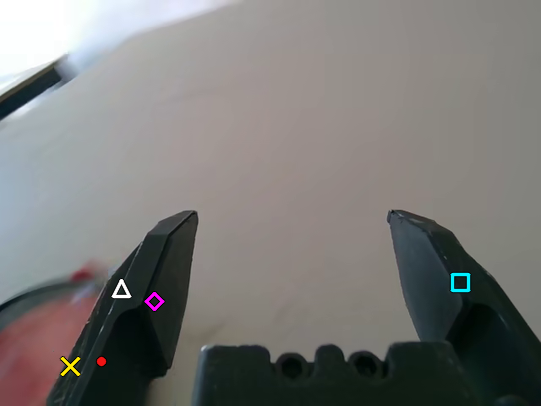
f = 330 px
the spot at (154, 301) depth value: 8.0 centimeters
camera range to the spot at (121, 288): 8.0 centimeters
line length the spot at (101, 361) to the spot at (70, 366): 0.6 centimeters
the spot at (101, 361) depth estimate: 6.5 centimeters
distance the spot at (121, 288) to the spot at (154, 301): 0.9 centimeters
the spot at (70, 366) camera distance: 6.4 centimeters
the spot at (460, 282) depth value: 7.8 centimeters
